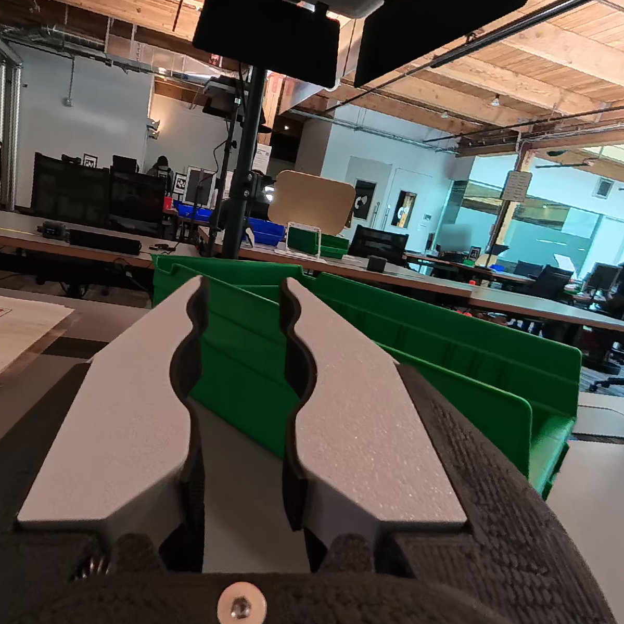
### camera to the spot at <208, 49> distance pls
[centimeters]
46 centimeters

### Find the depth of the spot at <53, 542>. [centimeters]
6 centimeters

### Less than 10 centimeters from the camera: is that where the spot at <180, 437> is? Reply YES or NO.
YES

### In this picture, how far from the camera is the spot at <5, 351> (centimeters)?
31 centimeters

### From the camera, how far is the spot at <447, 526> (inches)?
3 inches

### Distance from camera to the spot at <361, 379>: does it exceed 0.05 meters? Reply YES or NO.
YES

